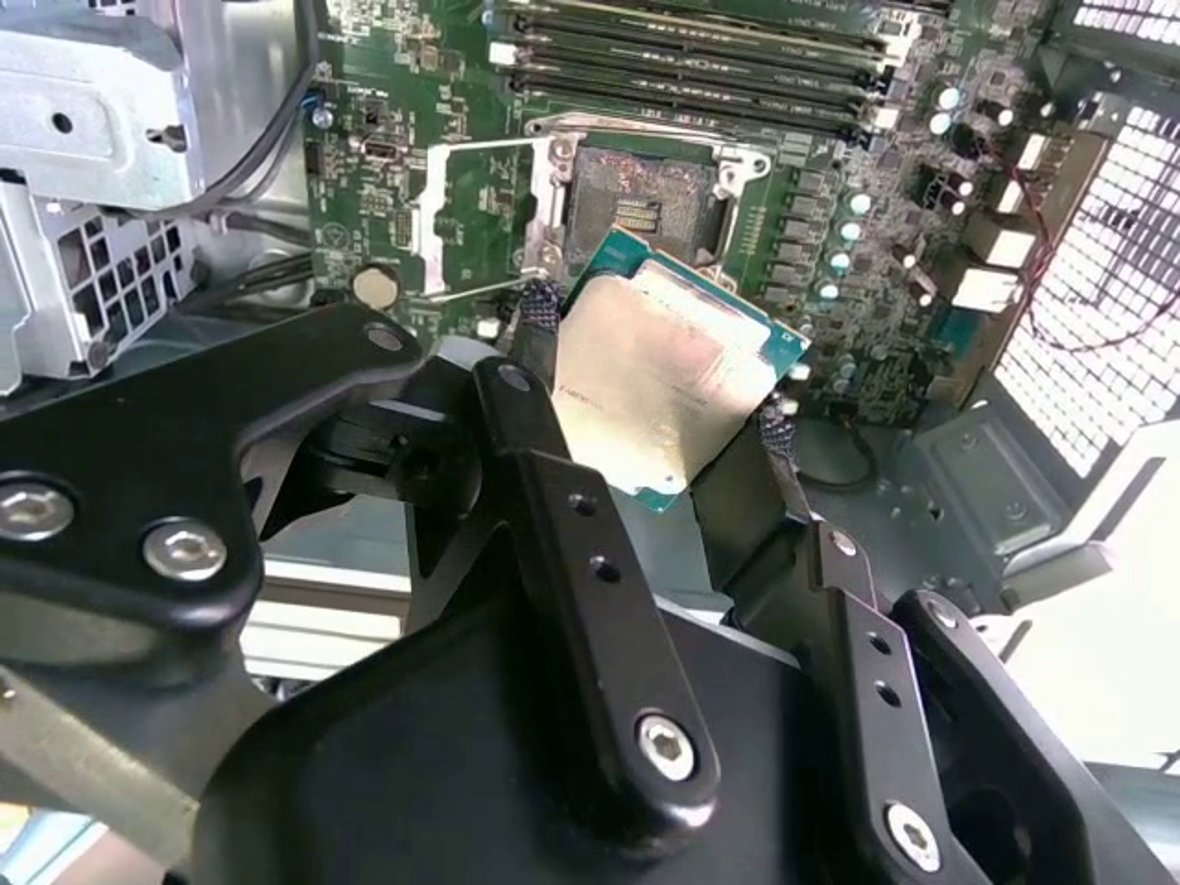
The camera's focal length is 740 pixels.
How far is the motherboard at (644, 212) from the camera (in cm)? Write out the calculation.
Actual span ≈ 29.6 cm
Opposite edges: (312, 212), (1009, 212)
Apparent span = 1009 - 312 = 697 px
Distance from the camera = focal length × actual span / apparent span = 740 × 29.6 / 697 = 31.4 cm
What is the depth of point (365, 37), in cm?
28.1
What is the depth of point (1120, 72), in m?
0.26
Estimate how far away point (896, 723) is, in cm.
8.0
